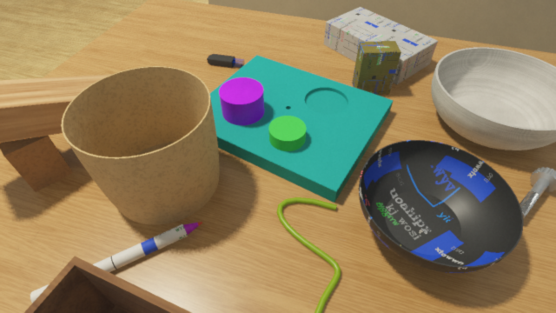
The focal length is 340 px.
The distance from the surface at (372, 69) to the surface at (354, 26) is 5 in.
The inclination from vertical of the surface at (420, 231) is 90°.
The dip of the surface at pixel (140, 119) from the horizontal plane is 86°.
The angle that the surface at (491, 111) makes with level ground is 0°.
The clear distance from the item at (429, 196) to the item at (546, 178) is 1 in.
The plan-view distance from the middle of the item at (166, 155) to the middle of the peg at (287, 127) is 5 in.
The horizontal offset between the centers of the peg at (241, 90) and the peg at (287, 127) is 3 in.
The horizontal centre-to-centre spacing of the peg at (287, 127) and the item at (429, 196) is 6 in.
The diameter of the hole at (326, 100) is 2 in.
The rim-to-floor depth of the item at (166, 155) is 4 in.
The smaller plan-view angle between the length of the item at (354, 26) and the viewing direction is 39°.
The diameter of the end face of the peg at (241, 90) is 2 in.
